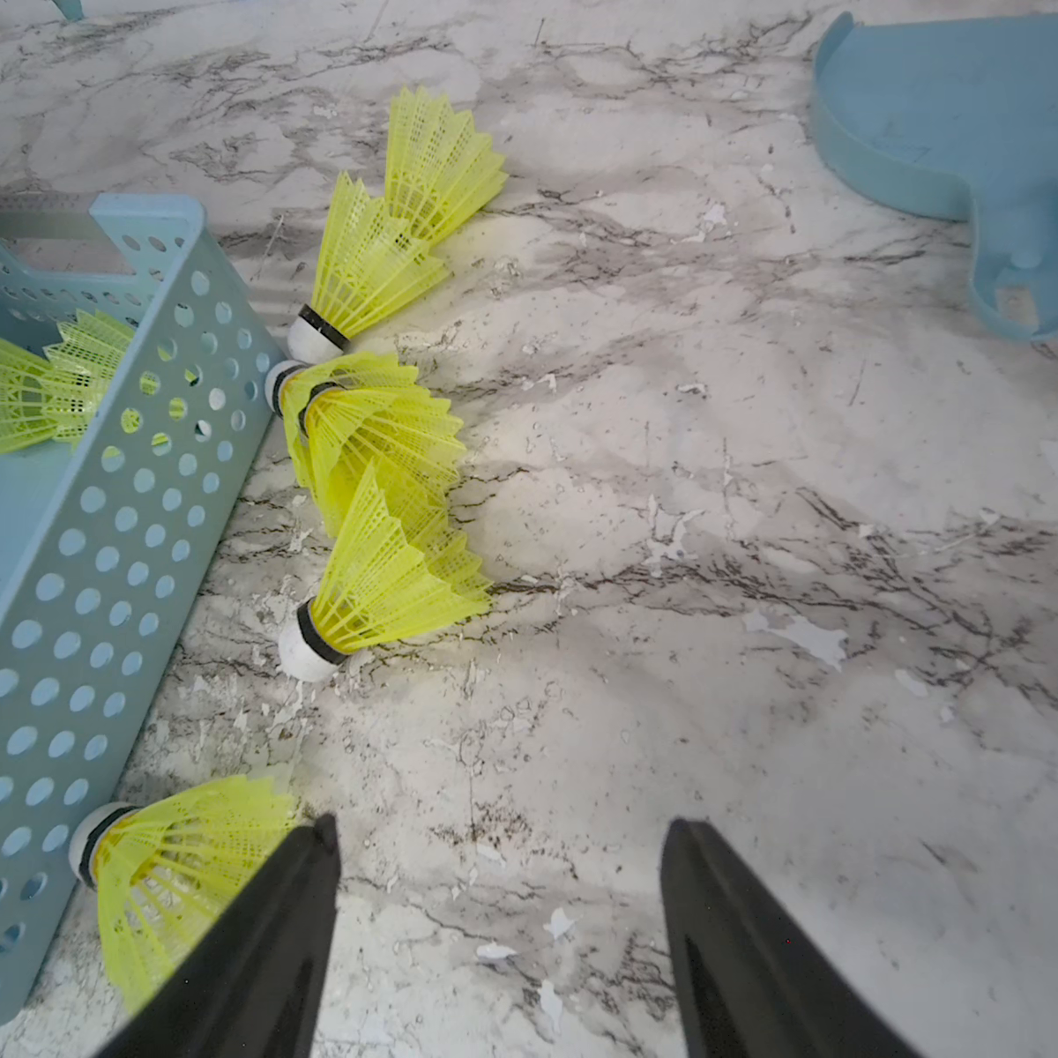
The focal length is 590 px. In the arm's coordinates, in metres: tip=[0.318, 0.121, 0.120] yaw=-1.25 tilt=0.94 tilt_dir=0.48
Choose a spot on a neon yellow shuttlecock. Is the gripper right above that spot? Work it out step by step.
Neon yellow shuttlecock: pixel (446, 174)
Spot straight below the gripper: (555, 852)
Offset right in the picture ≈ -0.036 m
Offset up in the picture ≈ 0.264 m
Picture right, in the arm's axes = (cos(yaw), sin(yaw)) = (cos(-1.25), sin(-1.25)) = (0.315, -0.949)
Picture up, in the arm's axes = (-sin(yaw), cos(yaw)) = (0.949, 0.315)
Move = offset right · picture right + offset up · picture up = -0.036 · (0.315, -0.949) + 0.264 · (0.949, 0.315) = (0.239, 0.117) m
Goal = tip + move = (0.318, 0.121) + (0.239, 0.117) = (0.557, 0.238) m
Distance to move = √(0.239² + 0.117²) = 0.266 m
Lined up (within 0.02 m)? 0.266 ≥ 0.02, so no
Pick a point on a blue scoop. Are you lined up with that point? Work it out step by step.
Blue scoop: pixel (987, 122)
Spot straight below the gripper: (555, 852)
Offset right in the picture ≈ 0.202 m
Offset up in the picture ≈ 0.270 m
Picture right, in the arm's axes = (cos(yaw), sin(yaw)) = (cos(-1.25), sin(-1.25)) = (0.315, -0.949)
Picture up, in the arm's axes = (-sin(yaw), cos(yaw)) = (0.949, 0.315)
Move = offset right · picture right + offset up · picture up = 0.202 · (0.315, -0.949) + 0.270 · (0.949, 0.315) = (0.320, -0.107) m
Goal = tip + move = (0.318, 0.121) + (0.320, -0.107) = (0.638, 0.014) m
Distance to move = √(0.320² + (-0.107)²) = 0.337 m
Lined up (within 0.02 m)? 0.337 ≥ 0.02, so no
